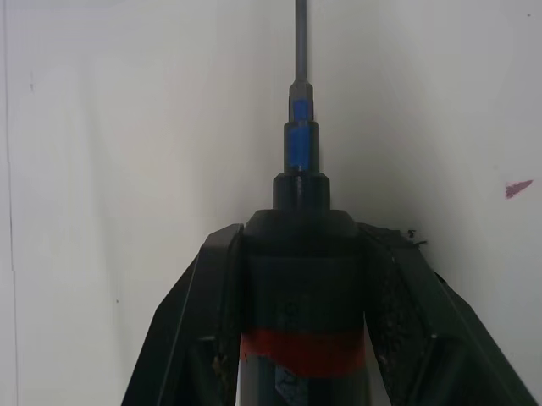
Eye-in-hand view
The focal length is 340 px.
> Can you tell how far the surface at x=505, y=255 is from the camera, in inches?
3.5 in
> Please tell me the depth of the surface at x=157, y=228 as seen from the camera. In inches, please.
5.1 in
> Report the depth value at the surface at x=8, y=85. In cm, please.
16.8 cm
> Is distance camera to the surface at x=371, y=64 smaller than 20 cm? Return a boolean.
true
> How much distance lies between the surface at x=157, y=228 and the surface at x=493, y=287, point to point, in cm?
11.3 cm
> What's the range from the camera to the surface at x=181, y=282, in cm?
7.1 cm
